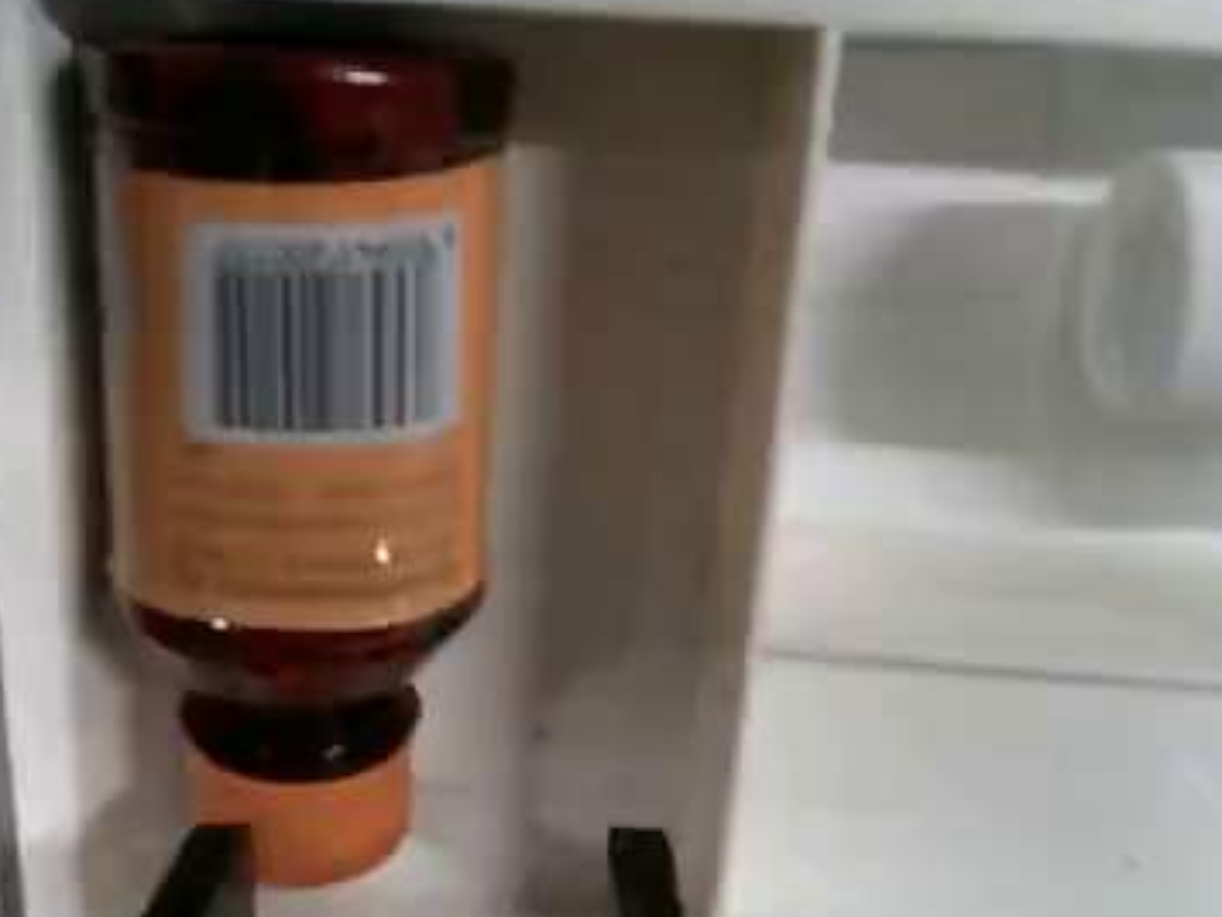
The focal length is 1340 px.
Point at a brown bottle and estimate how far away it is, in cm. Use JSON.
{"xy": [303, 187], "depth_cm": 12.6}
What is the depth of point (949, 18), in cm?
12.2
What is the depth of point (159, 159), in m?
0.127
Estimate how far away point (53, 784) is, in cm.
15.8
